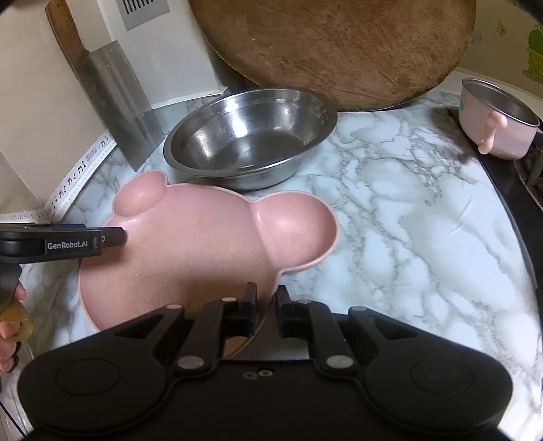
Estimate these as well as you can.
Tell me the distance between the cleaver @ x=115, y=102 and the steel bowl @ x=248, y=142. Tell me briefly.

roughly 20.6 cm

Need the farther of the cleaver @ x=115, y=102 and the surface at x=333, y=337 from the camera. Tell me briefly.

That would be the cleaver @ x=115, y=102.

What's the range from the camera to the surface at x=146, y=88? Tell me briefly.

Around 32.8 cm.

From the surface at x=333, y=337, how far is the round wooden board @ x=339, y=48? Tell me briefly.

About 33.2 cm apart.

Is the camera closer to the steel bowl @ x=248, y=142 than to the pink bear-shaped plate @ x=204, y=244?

No

